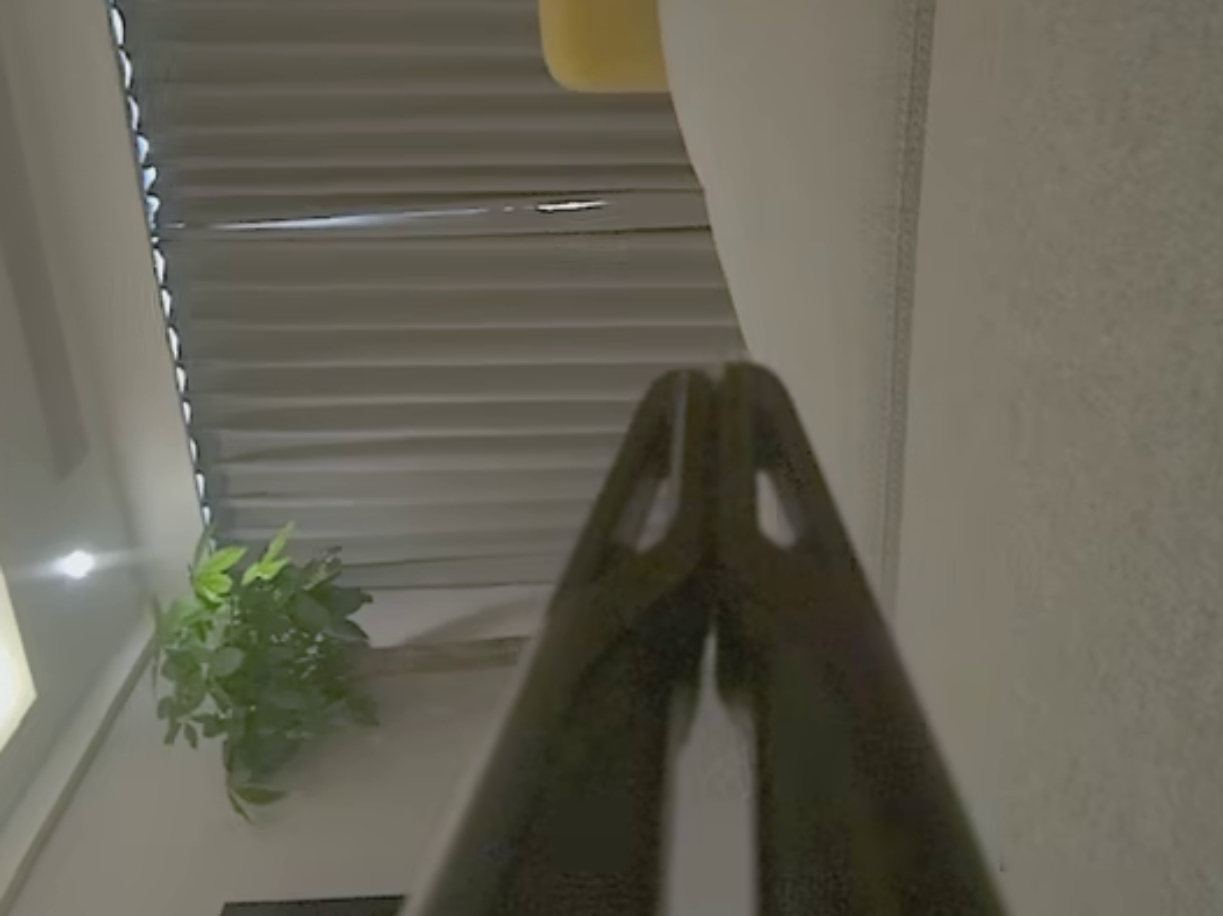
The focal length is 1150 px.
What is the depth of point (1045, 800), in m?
0.293
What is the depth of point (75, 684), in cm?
394.8
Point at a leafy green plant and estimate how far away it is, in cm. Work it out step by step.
Location: (263, 642)
Opposite edges: (165, 732), (347, 588)
Size in pixels = sqrt((347 - 165)**2 + (732 - 588)**2) = 232 px
Actual size ~ 73.5 cm
Depth = focal length * actual size / size in pixels = 1150 * 73.5 / 232 = 364.3 cm
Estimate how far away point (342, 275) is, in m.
4.019
